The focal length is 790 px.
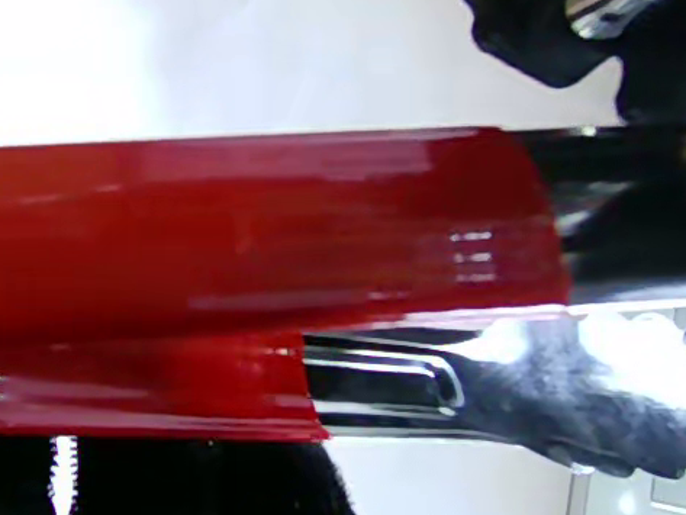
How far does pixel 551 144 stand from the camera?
91mm

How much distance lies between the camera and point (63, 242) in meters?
0.073

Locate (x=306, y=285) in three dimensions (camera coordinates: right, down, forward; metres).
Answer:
(-0.004, 0.003, 0.078)

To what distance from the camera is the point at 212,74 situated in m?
0.653

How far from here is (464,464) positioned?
0.659 metres

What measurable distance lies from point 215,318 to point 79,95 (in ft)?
1.917

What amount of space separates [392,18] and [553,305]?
671mm

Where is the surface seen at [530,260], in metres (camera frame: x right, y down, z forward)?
(0.018, 0.000, 0.085)

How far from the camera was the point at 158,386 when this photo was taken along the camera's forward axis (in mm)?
77

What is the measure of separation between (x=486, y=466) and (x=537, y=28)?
1.811ft

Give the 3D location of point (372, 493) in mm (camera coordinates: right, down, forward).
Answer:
(19, 182, 627)

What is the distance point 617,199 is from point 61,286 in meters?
0.056

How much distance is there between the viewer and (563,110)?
2.518 ft

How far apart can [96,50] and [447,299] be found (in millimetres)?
601

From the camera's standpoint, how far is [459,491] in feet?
2.145

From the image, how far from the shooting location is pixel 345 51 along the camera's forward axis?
27.60 inches

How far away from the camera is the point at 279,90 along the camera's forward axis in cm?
67.3

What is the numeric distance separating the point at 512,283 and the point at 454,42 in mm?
689
